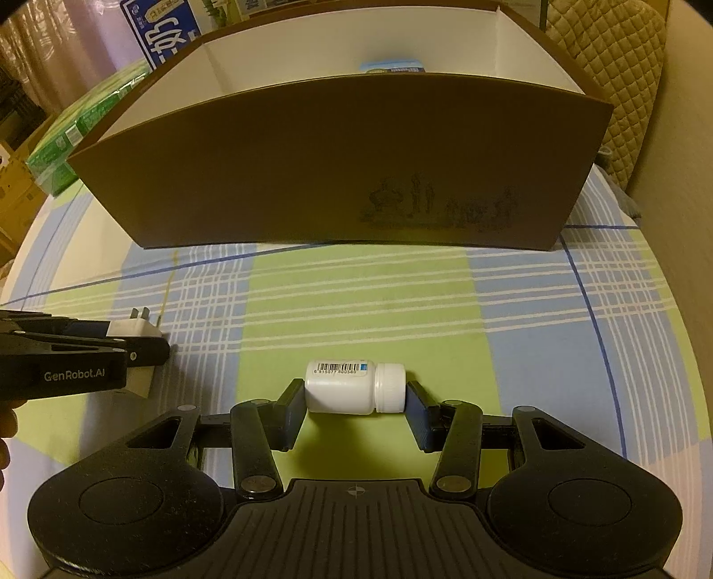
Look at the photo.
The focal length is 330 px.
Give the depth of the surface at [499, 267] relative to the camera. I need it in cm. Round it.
~20 centimeters
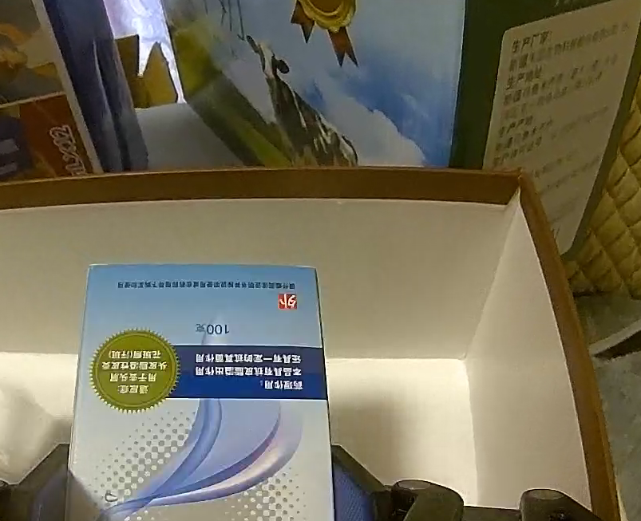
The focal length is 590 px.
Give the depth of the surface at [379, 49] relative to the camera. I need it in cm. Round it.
~19 centimeters
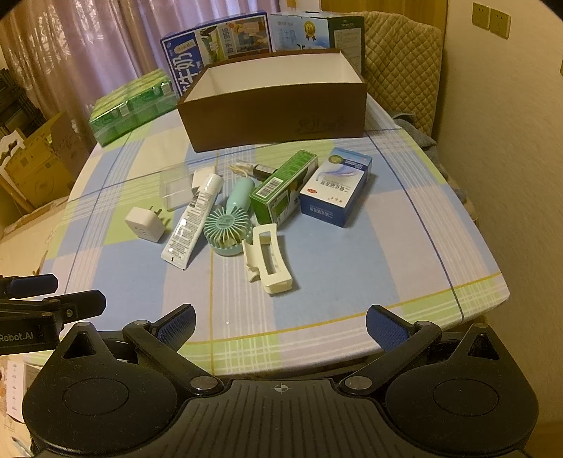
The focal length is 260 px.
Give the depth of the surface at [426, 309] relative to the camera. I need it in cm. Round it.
~27 centimeters
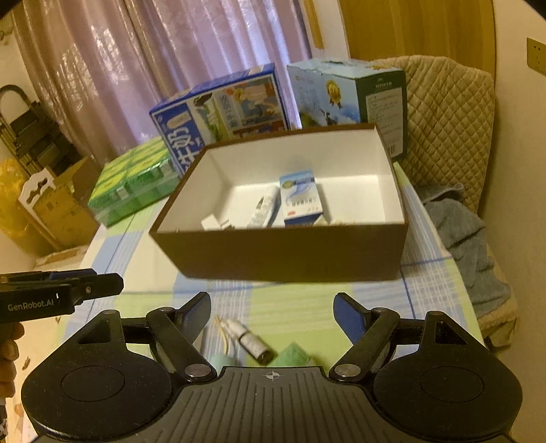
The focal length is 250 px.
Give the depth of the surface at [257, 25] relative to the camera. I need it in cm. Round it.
~97 centimeters
